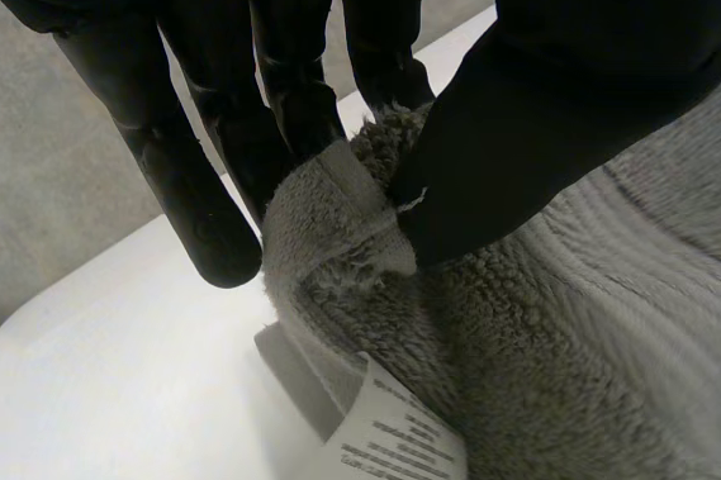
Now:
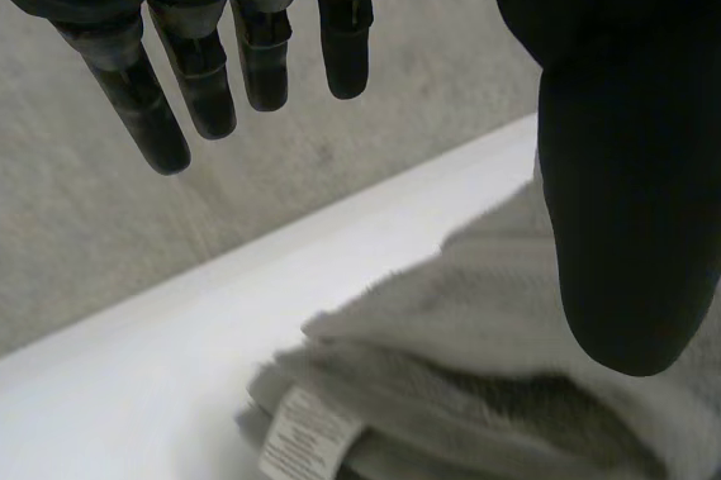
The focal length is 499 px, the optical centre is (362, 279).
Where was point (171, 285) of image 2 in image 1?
[341, 107]
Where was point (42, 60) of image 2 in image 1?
out of view
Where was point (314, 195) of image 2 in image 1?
[462, 4]
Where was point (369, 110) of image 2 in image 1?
out of view
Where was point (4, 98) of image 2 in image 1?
out of view
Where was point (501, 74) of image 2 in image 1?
out of view
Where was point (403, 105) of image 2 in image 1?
out of view
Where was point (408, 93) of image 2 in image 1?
out of view
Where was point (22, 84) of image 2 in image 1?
out of view
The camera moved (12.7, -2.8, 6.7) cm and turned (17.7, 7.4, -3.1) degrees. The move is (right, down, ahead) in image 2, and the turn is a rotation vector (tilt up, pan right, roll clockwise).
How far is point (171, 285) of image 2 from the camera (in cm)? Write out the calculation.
In image 1: (341, 107)
Lens distortion: small
With the camera's turn undone = (341, 107) rotated by (-17.7, -7.4, 3.1) degrees = (283, 264)
Shift in x = 283 − 171 = 112 px
Pixels from centre = 283 − 362 = -79 px
Depth = (focal length × move right − pixels from centre × move ahead) / shift = (499 × 12.7 − (-79) × 6.7) / 112 = (6337.3 − (-529.3)) / 112 = 6866.6 / 112 = 61.3 cm
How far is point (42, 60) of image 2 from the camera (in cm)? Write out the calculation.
In image 1: out of view, so can't triangulate
Estimated depth ≈ 53.9 cm
